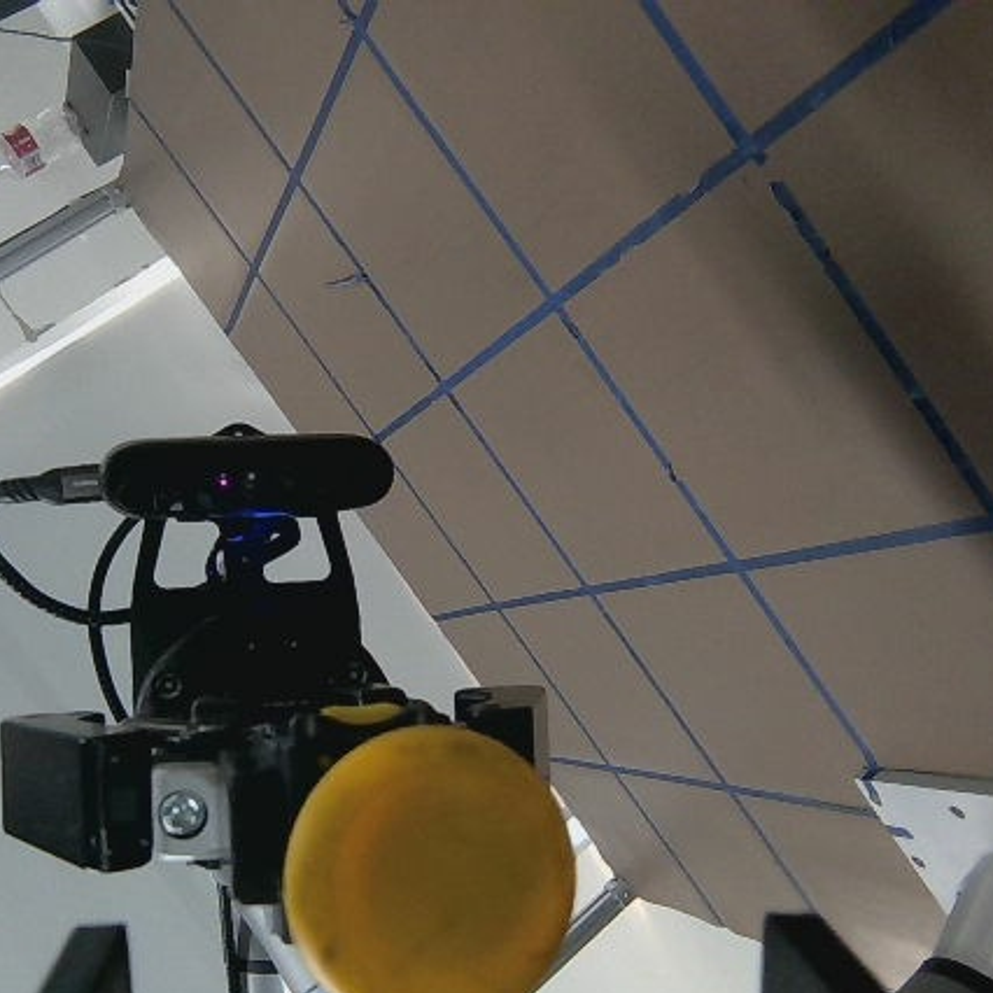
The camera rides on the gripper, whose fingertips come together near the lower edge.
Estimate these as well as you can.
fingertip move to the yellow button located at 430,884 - Left 0.3 cm; up 1.9 cm; back 2.1 cm
